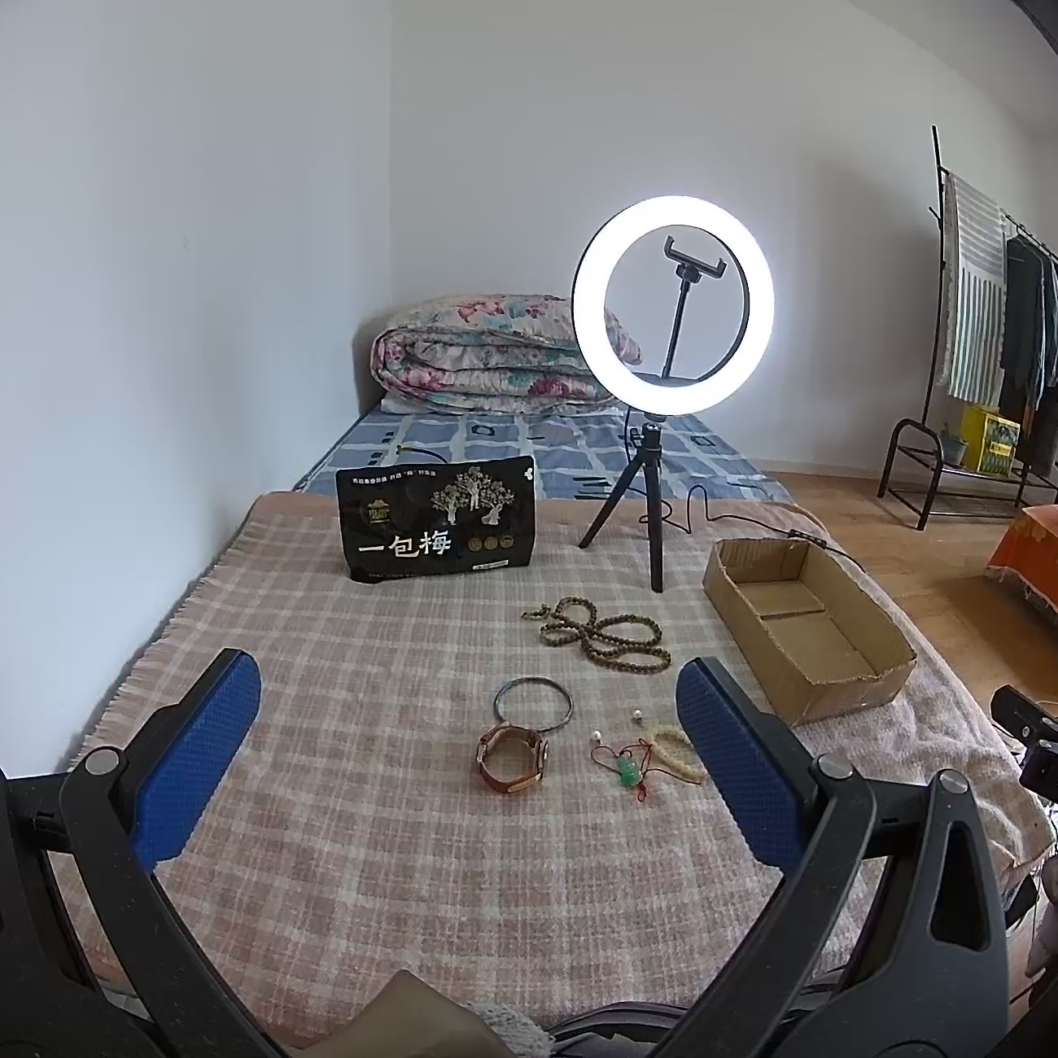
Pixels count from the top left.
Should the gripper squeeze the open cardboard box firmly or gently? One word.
Gently
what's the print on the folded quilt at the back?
Colorful floral print
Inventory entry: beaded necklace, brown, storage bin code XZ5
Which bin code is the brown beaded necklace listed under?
The brown beaded necklace is listed under bin code XZ5.
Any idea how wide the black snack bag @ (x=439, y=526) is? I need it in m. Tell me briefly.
0.139 m wide.
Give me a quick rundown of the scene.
A two-jawed gripper faces a bed where jewelry, a watch, a black pouch and an open cardboard box are laid out. A lit ring light stands behind them, with folded bedding at the far end. A clothes rack stands on the wood floor to the right.
